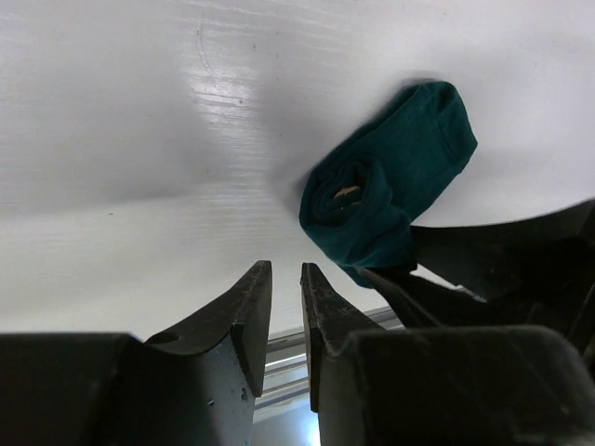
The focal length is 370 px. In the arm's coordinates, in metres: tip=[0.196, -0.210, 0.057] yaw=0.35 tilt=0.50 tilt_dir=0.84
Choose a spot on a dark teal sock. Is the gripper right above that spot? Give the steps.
Dark teal sock: pixel (387, 157)
Where the gripper would land: (244, 205)
Error right in the picture ~ 0.079 m
Error up in the picture ~ 0.014 m
Picture right, in the arm's axes = (cos(yaw), sin(yaw)) = (cos(0.35), sin(0.35)) = (0.939, 0.343)
Picture up, in the arm's axes = (-sin(yaw), cos(yaw)) = (-0.343, 0.939)
Move = error right * picture right + error up * picture up = 0.079 * (0.939, 0.343) + 0.014 * (-0.343, 0.939) = (0.069, 0.040) m
Goal = tip + move = (0.196, -0.210) + (0.069, 0.040) = (0.265, -0.170) m
Distance to move = sqrt(0.069**2 + 0.040**2) = 0.080 m
Lined up (within 0.02 m)? 0.080 >= 0.02, so no
